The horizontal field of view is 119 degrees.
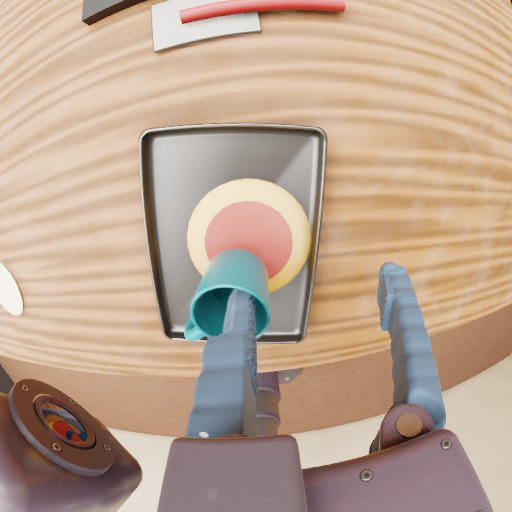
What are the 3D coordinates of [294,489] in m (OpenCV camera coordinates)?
(0.008, 0.047, 0.034)

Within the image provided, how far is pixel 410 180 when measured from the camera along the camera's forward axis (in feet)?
0.69

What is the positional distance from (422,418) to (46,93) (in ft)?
1.30

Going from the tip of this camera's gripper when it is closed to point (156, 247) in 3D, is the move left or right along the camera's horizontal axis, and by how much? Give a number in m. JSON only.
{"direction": "left", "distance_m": 0.095}

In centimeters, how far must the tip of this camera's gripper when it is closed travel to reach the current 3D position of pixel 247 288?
3.8

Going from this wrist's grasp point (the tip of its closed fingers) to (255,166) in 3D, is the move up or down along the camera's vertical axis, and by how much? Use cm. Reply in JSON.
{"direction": "up", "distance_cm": 10.8}

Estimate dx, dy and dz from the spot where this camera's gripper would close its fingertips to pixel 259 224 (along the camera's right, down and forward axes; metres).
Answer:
(0.005, -0.058, 0.012)

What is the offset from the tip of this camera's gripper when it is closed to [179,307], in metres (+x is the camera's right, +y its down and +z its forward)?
(-0.081, 0.025, 0.056)

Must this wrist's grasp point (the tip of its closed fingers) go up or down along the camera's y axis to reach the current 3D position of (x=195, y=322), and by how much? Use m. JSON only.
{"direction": "down", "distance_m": 0.020}

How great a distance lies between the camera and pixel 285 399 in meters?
1.52

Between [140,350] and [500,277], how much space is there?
0.56 m

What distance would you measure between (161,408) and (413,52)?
2194 mm

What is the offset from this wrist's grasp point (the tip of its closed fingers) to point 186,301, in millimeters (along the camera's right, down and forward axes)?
(-72, 18, 53)

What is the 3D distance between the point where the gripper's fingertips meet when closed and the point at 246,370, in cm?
9.6

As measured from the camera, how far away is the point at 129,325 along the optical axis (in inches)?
10.75

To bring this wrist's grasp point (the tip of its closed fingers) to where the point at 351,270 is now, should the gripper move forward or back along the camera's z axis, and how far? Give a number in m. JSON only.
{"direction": "forward", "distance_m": 0.046}

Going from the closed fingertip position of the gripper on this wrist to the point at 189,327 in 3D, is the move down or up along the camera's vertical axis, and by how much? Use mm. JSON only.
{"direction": "down", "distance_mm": 34}

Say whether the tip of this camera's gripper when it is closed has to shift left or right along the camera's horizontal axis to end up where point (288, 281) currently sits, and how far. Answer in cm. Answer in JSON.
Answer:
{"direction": "right", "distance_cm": 3.4}

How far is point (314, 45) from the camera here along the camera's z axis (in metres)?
0.16

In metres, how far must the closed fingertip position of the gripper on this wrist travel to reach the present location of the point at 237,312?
0.05
